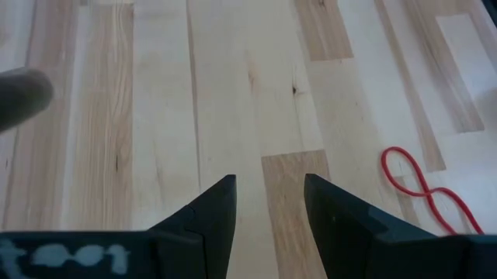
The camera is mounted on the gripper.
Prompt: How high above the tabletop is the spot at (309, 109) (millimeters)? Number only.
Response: 0

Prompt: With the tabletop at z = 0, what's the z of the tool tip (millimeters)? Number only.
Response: 61

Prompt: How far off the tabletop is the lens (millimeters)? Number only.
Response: 171

